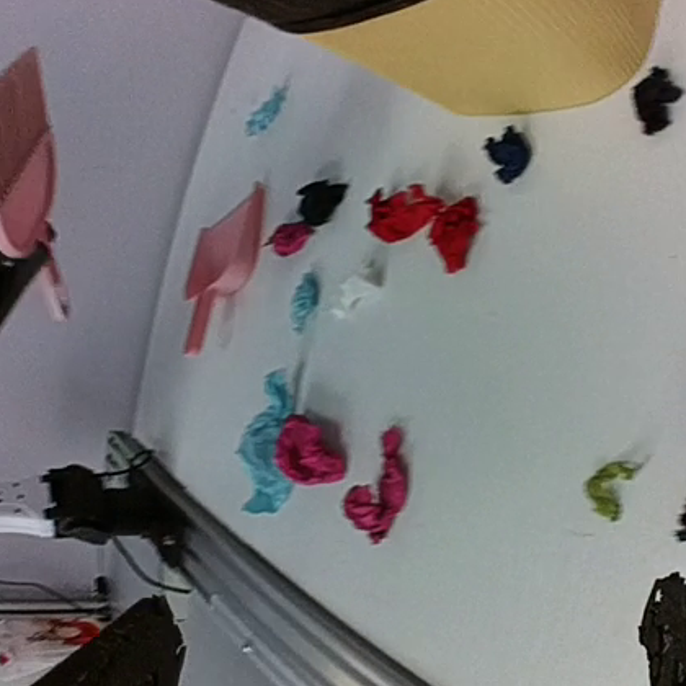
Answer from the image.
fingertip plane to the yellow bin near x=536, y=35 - 257 millimetres
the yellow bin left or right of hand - Right
